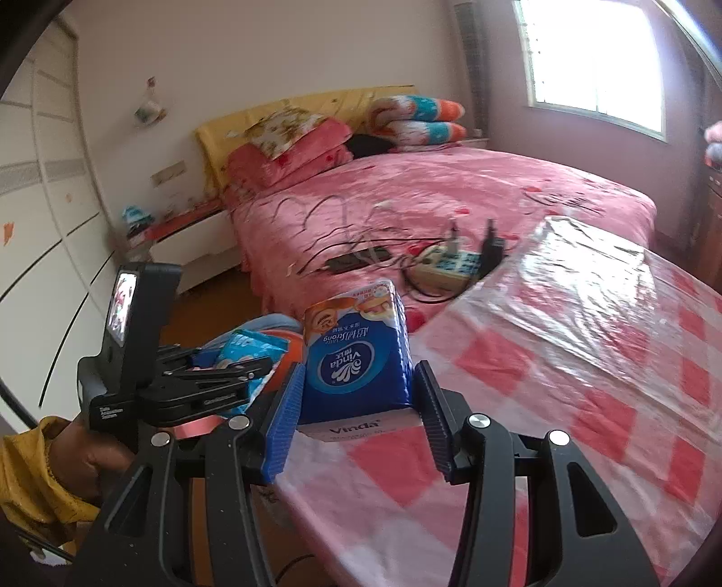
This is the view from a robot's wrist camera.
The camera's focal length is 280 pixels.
The scene depth at the point at x=210, y=140 is 139.2 cm.
The scene depth at the point at x=410, y=314 is 40.4 cm.
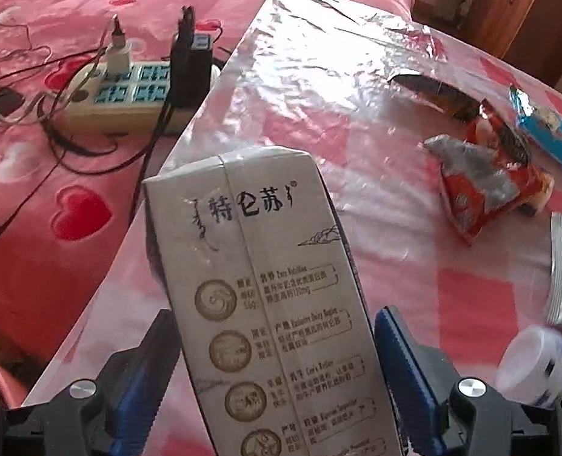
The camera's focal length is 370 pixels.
The scene depth at the point at x=507, y=304 is 18.4 cm.
The scene depth at the point at x=344, y=446 is 8.9 cm.
